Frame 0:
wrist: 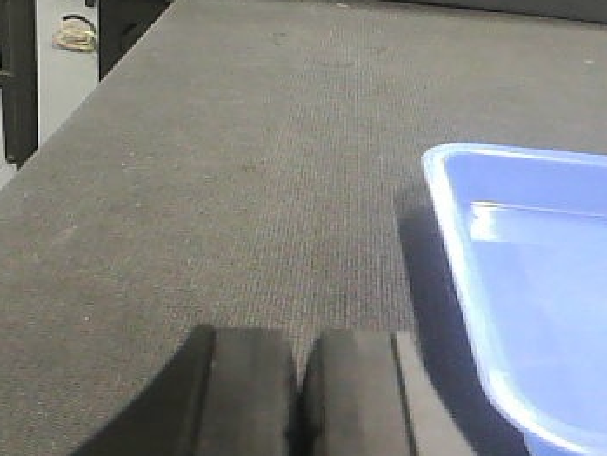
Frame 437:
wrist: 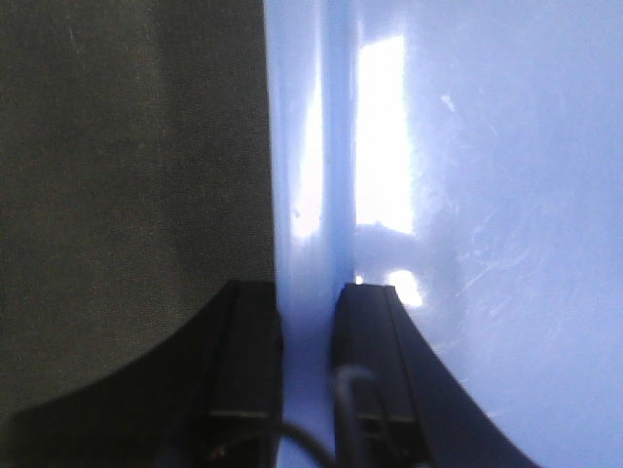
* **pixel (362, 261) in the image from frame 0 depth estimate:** 43.9 centimeters
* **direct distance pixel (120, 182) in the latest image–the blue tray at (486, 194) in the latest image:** 18.5 centimeters
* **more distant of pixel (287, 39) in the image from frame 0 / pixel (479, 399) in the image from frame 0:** pixel (287, 39) in the image from frame 0
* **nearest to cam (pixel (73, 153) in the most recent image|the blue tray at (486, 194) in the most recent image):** the blue tray at (486, 194) in the most recent image
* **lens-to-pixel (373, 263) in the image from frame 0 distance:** 43.9 centimeters
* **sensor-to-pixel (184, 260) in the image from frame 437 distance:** 25.2 centimeters
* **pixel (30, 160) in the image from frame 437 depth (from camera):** 25.4 centimeters
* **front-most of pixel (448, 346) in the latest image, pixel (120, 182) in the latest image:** pixel (448, 346) in the latest image
